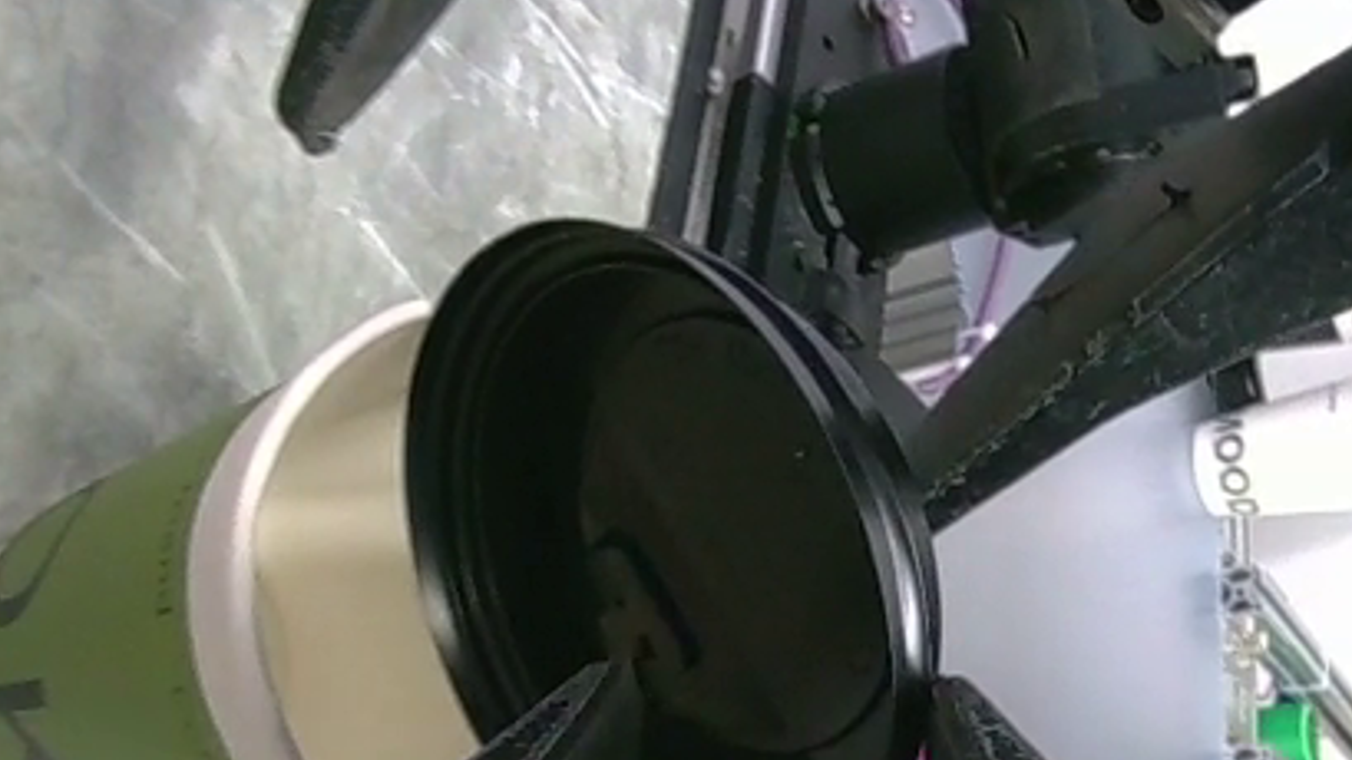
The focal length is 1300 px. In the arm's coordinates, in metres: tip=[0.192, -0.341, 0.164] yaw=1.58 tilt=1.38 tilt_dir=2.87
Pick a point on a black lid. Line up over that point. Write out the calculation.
Black lid: pixel (659, 480)
Where the gripper would land: (777, 700)
Offset right in the picture ≈ -0.007 m
Offset up in the picture ≈ 0.028 m
Picture right, in the arm's axes = (cos(yaw), sin(yaw)) = (cos(1.58), sin(1.58)) = (-0.009, 1.000)
Picture up, in the arm's axes = (-sin(yaw), cos(yaw)) = (-1.000, -0.009)
Move = offset right × picture right + offset up × picture up = -0.007 × (-0.009, 1.000) + 0.028 × (-1.000, -0.009) = (-0.028, -0.007) m
New position = tip + move = (0.192, -0.341) + (-0.028, -0.007) = (0.164, -0.348) m
Length of the move = √((-0.028)² + (-0.007)²) = 0.029 m
Lined up already (within 0.02 m)? 0.029 ≥ 0.02, so no
